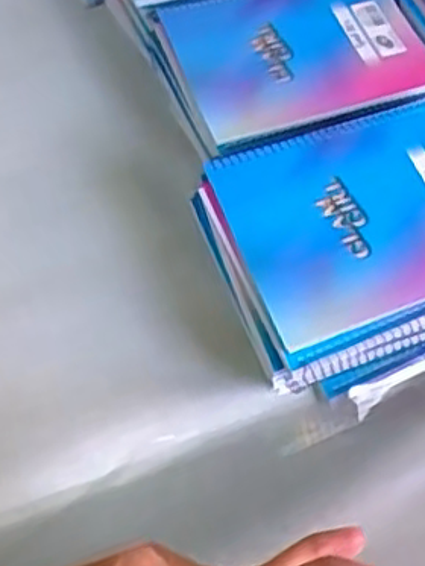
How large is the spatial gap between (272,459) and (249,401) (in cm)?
4.0

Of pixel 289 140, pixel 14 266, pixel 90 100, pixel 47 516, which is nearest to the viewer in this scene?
pixel 47 516

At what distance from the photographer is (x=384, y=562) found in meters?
0.526

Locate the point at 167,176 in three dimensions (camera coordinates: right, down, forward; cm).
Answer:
(-3.6, -8.5, 67.4)

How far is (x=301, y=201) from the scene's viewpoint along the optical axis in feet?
1.875

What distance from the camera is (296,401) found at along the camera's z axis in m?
0.569

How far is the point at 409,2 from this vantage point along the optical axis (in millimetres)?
722

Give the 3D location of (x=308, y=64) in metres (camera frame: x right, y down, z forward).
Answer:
(0.077, -0.175, 0.660)

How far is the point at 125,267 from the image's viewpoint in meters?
0.650

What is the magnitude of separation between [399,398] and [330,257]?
0.342 ft

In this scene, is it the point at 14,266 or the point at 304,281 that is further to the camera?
the point at 14,266

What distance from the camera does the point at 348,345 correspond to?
0.525m

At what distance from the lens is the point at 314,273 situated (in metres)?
0.548

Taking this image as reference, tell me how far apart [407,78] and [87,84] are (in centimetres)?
27.9

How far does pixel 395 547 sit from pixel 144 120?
1.252 feet

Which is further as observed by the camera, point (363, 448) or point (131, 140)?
point (131, 140)

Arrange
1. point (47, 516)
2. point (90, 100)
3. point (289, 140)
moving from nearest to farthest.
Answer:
point (47, 516)
point (289, 140)
point (90, 100)

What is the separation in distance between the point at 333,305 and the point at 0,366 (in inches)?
9.46

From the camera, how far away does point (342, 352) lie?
52.5 centimetres

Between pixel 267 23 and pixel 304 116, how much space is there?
0.103 metres

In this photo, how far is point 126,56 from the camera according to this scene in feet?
2.436

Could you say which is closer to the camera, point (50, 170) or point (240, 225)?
point (240, 225)

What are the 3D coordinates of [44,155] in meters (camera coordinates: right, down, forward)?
(-0.136, -0.104, 0.692)
